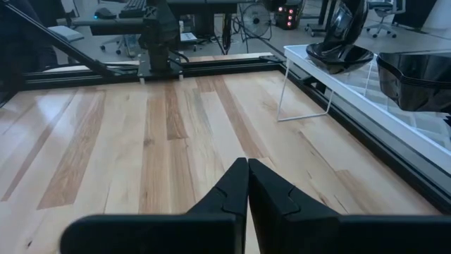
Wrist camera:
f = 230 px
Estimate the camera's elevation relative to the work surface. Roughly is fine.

11 in.

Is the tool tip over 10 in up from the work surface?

Nope.

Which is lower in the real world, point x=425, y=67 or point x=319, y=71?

Point x=319, y=71.

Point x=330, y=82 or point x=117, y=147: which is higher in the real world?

Point x=330, y=82.

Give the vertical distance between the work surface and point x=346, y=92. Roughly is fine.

6 in.

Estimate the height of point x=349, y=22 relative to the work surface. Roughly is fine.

8 in.

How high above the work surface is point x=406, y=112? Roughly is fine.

6 in.

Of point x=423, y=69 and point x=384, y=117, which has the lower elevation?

Point x=384, y=117.

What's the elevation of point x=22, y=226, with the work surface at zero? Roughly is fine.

0 in.

